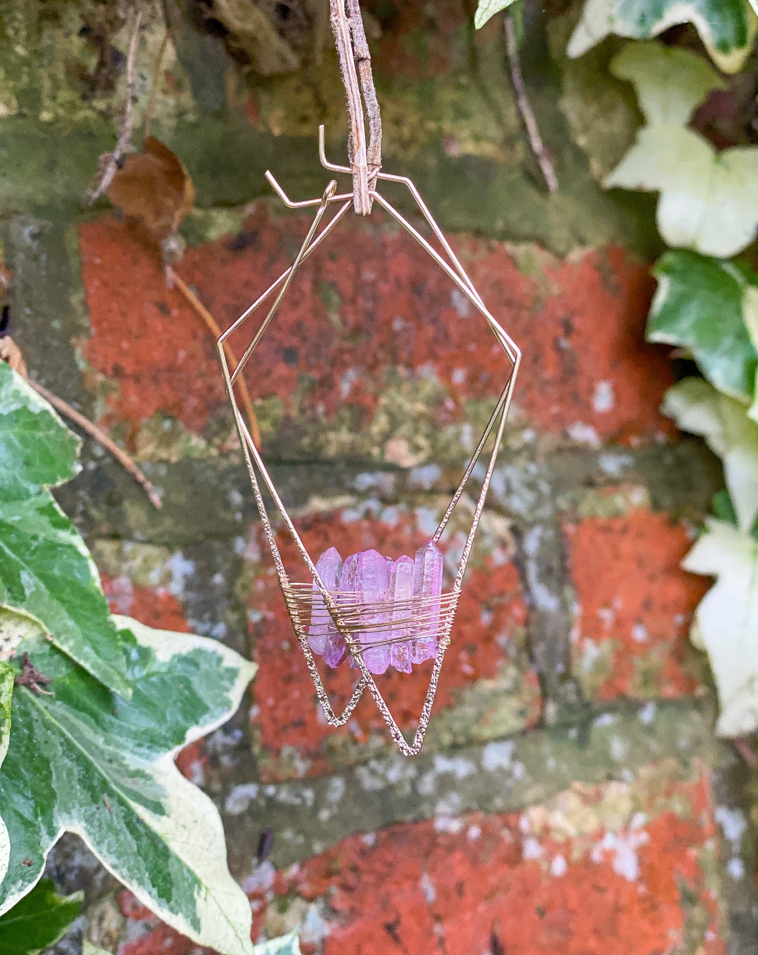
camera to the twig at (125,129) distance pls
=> 41.2 centimeters
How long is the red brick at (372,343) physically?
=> 20.9 centimeters
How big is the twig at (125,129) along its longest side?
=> 6.4 centimeters
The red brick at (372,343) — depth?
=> 45.9 centimeters
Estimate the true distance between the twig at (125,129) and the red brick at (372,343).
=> 11.3 centimeters
